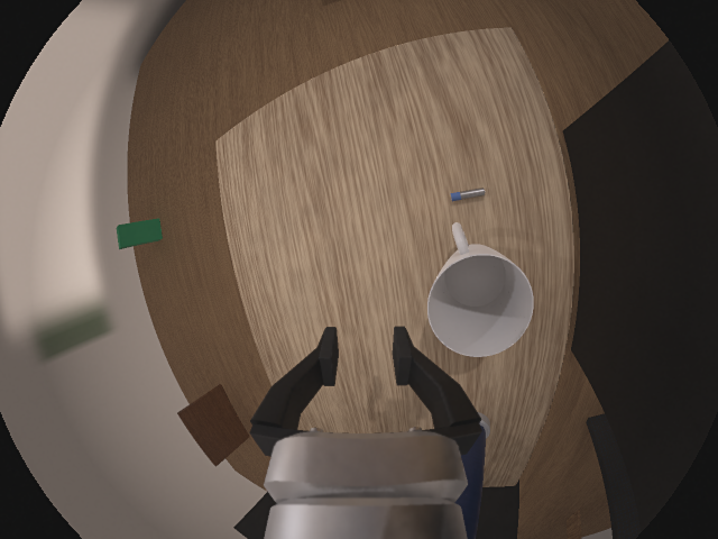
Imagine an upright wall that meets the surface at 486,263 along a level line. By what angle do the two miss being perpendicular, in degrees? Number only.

0

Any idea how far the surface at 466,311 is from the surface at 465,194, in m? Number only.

0.15

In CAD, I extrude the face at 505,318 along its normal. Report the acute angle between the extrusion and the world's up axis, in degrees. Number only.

86

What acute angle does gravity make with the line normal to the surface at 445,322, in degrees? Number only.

87

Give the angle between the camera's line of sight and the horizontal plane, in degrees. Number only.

62

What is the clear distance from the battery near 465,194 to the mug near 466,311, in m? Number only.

0.04

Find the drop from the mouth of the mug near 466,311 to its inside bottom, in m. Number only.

0.11

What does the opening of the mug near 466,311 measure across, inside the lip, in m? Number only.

0.10

